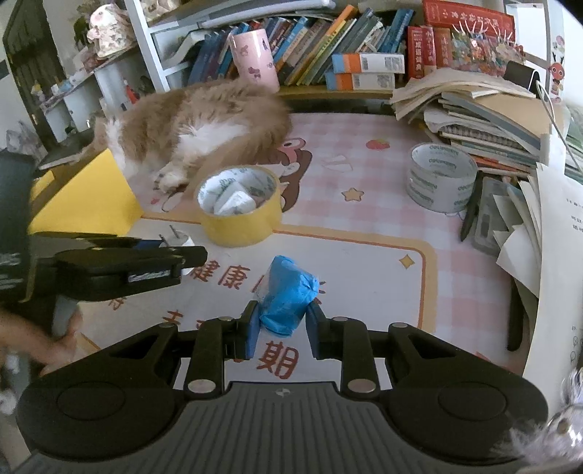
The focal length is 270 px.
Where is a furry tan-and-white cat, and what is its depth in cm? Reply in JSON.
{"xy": [185, 133], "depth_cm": 41.0}
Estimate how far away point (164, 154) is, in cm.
45.0
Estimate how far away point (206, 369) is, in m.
0.063
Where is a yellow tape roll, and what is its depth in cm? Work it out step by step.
Position in the image: (251, 228)
Edges: (200, 209), (280, 203)
Span in the image = √((280 - 200)² + (209 - 203)²) = 80 px
Actual span ≈ 8.2 cm
Distance from the camera = focal length × actual span / span in the image = 270 × 8.2 / 80 = 27.7 cm
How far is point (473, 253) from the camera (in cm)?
20.8
